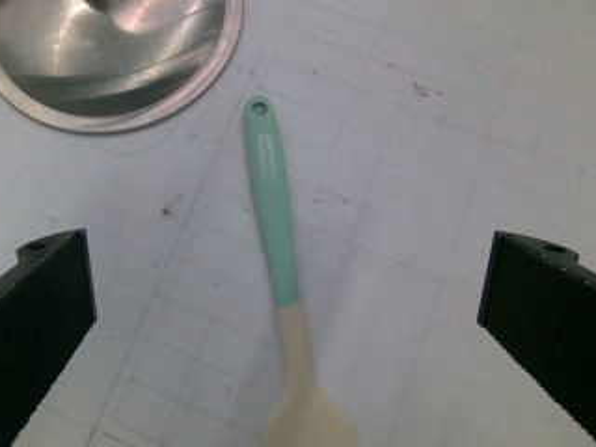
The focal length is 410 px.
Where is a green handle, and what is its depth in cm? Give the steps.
Pixel: (263, 138)
Edges: (257, 95), (286, 304)
Size in pixels = √((286 - 257)² + (304 - 95)²) = 211 px
Physical size ≈ 10.6 cm
Distance = focal length · physical size / size in pixels = 410 · 10.6 / 211 = 20.6 cm
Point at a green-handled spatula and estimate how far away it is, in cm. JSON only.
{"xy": [310, 423], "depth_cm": 18.1}
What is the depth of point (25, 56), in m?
0.214
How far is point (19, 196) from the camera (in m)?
0.203
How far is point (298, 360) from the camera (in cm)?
18.6
